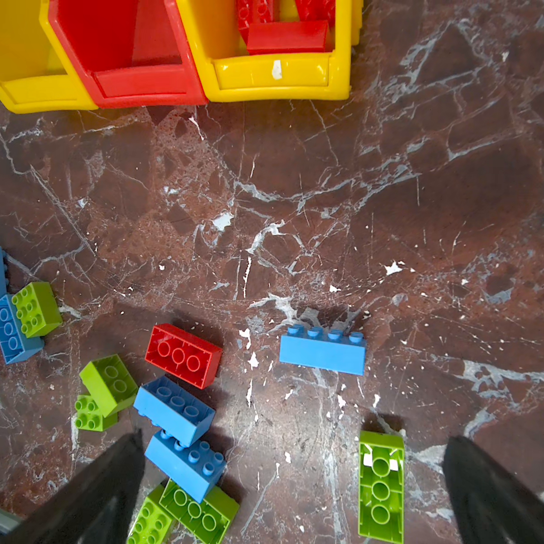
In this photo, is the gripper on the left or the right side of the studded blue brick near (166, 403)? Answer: Right
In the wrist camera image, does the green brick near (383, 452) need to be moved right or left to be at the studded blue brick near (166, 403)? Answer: Left
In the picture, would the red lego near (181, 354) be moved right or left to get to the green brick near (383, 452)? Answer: Right
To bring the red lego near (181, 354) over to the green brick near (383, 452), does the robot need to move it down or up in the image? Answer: Down
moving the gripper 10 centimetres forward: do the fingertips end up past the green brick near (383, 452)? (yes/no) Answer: Yes
